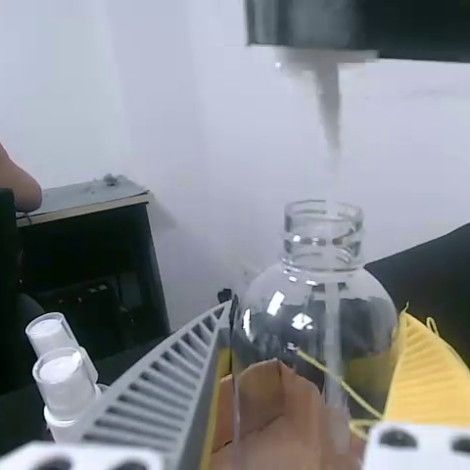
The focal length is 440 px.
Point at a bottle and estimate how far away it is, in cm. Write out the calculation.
Location: (314, 330)
Opposite edges: (231, 334), (397, 334)
Apparent span = 397 - 231 = 166 px
Physical span: about 4.2 cm
Distance = focal length * physical span / apparent span = 440 * 4.2 / 166 = 11.1 cm
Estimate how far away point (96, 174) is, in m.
1.529
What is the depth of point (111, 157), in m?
1.520
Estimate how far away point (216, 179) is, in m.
1.379
